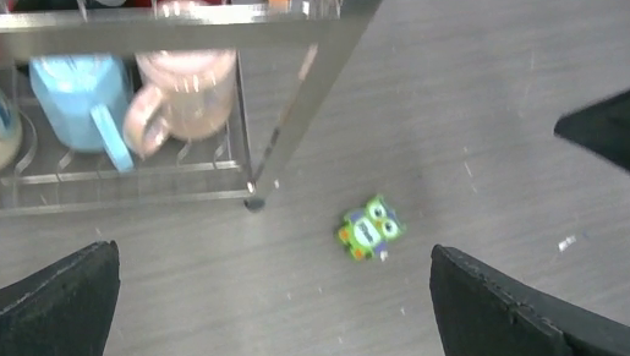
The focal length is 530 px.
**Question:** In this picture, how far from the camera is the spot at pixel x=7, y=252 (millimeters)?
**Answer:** The spot at pixel x=7, y=252 sits about 512 millimeters away.

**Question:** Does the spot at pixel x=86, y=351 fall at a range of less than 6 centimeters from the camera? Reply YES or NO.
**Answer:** NO

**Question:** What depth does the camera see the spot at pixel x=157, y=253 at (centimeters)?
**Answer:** I'd say 54.5 centimeters.

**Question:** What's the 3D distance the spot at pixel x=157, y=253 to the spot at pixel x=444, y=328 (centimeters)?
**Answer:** Best guess: 45.5 centimeters.

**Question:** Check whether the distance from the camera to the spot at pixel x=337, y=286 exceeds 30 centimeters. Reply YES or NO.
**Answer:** YES

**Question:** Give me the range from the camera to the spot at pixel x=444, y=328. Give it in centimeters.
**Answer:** 13.9 centimeters or so.

